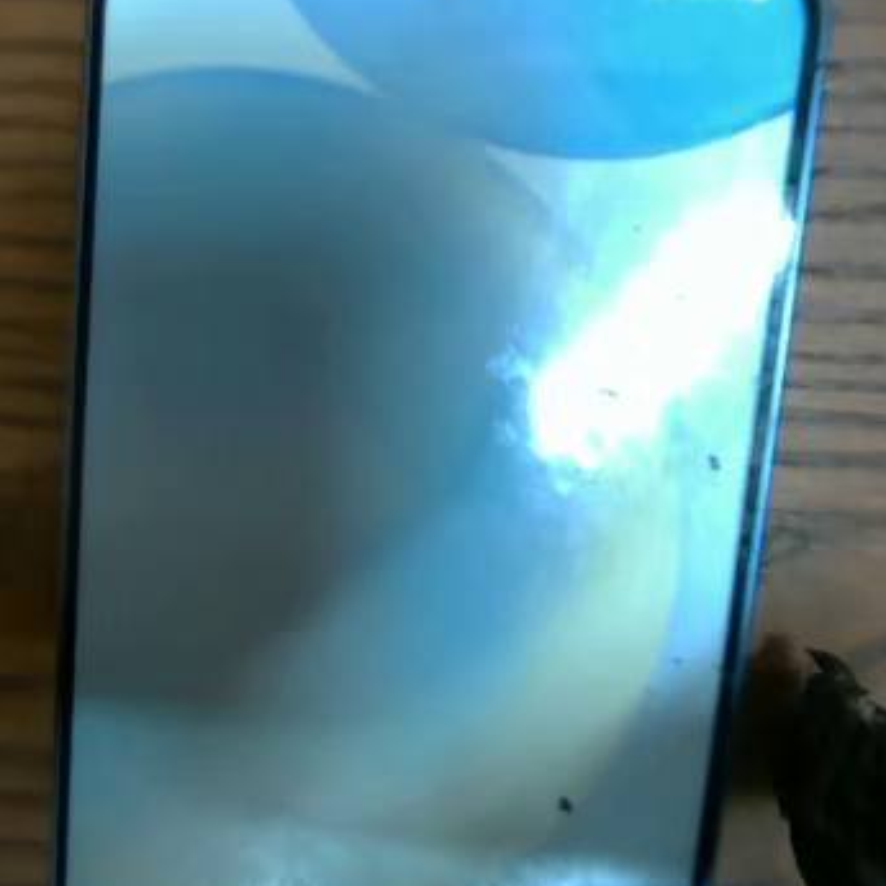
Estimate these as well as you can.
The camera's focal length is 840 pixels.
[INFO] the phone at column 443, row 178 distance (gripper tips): 63 mm
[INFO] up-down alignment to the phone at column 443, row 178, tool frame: up: 58 mm
